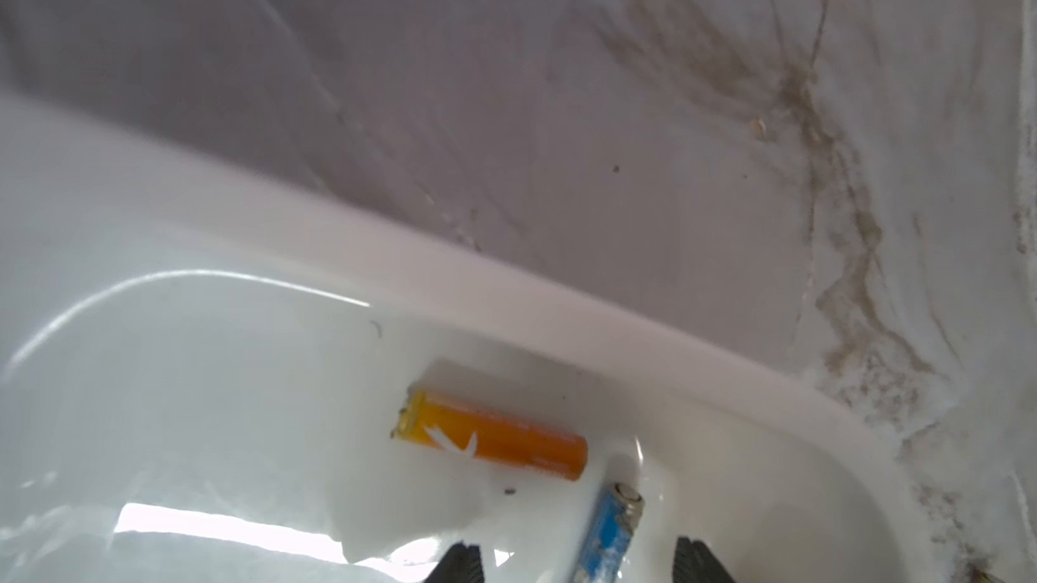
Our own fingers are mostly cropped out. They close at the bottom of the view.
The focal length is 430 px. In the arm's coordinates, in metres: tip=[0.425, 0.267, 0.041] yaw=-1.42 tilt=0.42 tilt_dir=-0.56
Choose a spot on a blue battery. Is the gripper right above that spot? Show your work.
Blue battery: pixel (599, 568)
Where the gripper would land: (563, 516)
Gap right in the picture ~ 0.009 m
Gap up in the picture ~ -0.015 m
Picture right, in the arm's axes = (cos(yaw), sin(yaw)) = (cos(-1.42), sin(-1.42)) = (0.150, -0.989)
Picture up, in the arm's axes = (-sin(yaw), cos(yaw)) = (0.989, 0.150)
Move = gap right * picture right + gap up * picture up = 0.009 * (0.150, -0.989) + (-0.015) * (0.989, 0.150) = (-0.013, -0.011) m
New position = tip + move = (0.425, 0.267) + (-0.013, -0.011) = (0.412, 0.256) m
Distance to move = sqrt((-0.013)**2 + (-0.011)**2) = 0.017 m
Lined up (within 0.02 m)? 0.017 < 0.02, so yes
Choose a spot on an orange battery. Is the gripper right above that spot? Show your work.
Orange battery: pixel (493, 441)
Where the gripper would land: (563, 516)
Gap right in the picture ~ -0.018 m
Gap up in the picture ~ 0.023 m
Picture right, in the arm's axes = (cos(yaw), sin(yaw)) = (cos(-1.42), sin(-1.42)) = (0.150, -0.989)
Picture up, in the arm's axes = (-sin(yaw), cos(yaw)) = (0.989, 0.150)
Move = gap right * picture right + gap up * picture up = -0.018 * (0.150, -0.989) + 0.023 * (0.989, 0.150) = (0.020, 0.021) m
New position = tip + move = (0.425, 0.267) + (0.020, 0.021) = (0.445, 0.288) m
Distance to move = sqrt(0.020**2 + 0.021**2) = 0.029 m
Lined up (within 0.02 m)? 0.029 >= 0.02, so no
